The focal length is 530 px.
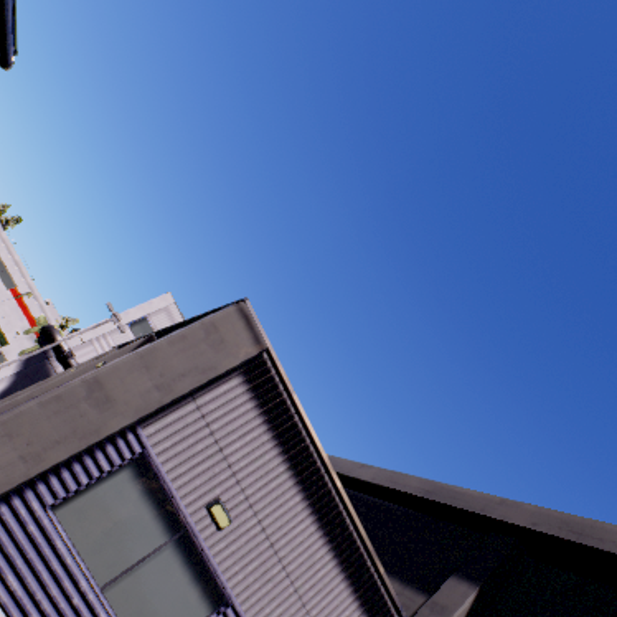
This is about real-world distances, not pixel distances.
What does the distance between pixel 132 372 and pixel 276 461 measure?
3.00 meters

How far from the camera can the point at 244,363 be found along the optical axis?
9.87m

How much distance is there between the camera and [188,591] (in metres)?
9.16

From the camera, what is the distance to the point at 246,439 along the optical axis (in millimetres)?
9723

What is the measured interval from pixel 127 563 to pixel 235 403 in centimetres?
291

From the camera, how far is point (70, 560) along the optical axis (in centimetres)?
842

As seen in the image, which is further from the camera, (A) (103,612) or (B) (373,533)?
(B) (373,533)

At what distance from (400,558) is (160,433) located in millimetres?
8490

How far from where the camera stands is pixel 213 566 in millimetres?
9242

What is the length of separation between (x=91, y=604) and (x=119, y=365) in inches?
140

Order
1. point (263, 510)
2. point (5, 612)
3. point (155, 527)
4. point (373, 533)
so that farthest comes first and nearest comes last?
point (373, 533)
point (263, 510)
point (155, 527)
point (5, 612)

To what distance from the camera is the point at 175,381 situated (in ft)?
29.9

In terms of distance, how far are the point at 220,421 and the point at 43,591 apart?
3.33 m

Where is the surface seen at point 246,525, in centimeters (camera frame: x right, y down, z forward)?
(-101, 381, 955)

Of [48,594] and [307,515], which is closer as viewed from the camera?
[48,594]

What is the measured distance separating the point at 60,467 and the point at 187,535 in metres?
2.30

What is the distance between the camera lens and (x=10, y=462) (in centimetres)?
808

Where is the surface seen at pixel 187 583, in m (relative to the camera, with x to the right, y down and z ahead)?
(-1.93, 4.56, 9.16)

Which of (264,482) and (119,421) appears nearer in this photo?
(119,421)

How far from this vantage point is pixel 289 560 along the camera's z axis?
386 inches

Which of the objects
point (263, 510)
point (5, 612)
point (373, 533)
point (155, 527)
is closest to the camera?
point (5, 612)

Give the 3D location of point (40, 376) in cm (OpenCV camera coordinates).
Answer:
(-1921, 504, 4240)

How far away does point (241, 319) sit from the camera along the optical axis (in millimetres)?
9720
